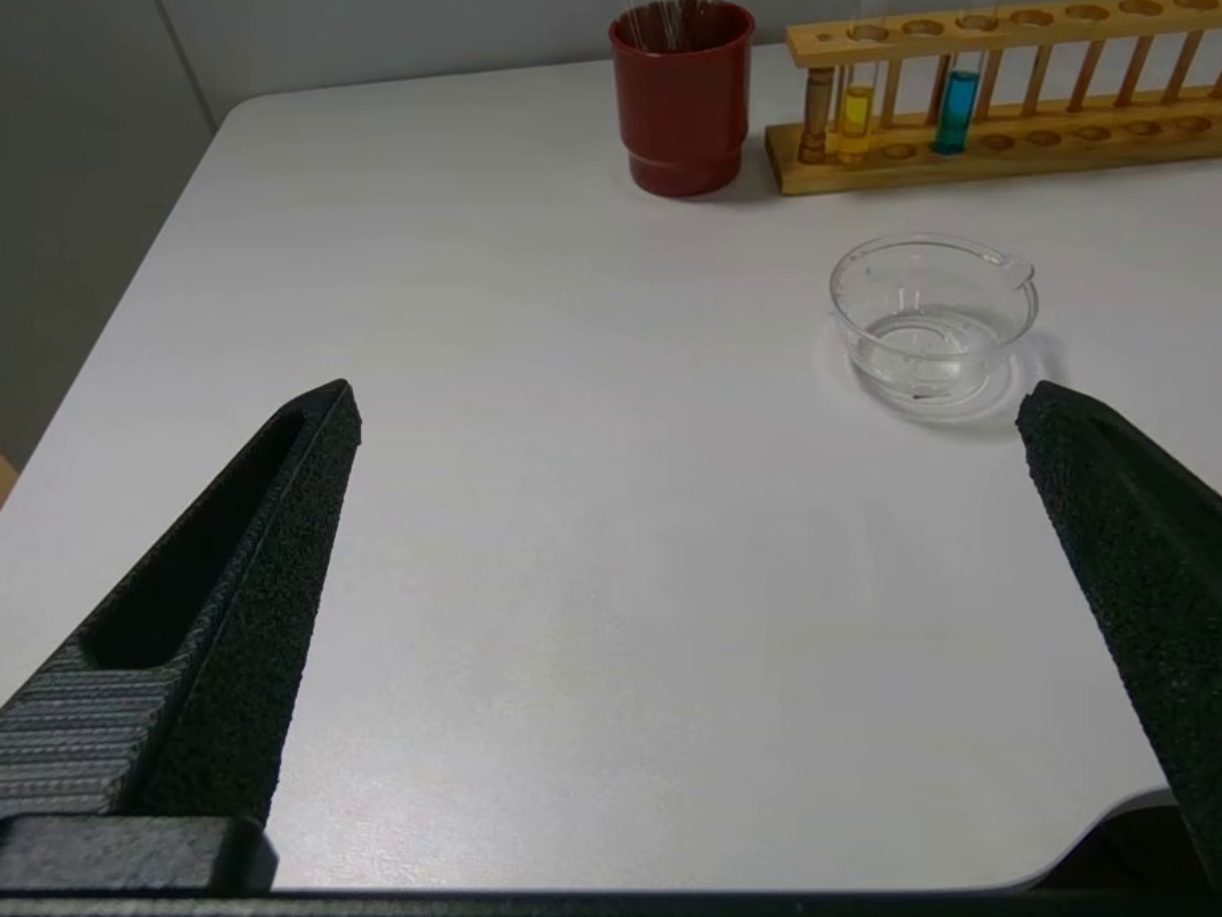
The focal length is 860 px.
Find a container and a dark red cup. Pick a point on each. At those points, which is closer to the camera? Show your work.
Container: at (932, 317), depth ~ 41.4 cm
Dark red cup: at (681, 96), depth ~ 46.4 cm
Depths: 41.4 < 46.4
Answer: container
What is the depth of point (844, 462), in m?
0.36
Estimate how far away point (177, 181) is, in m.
0.73
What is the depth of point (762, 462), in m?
0.37
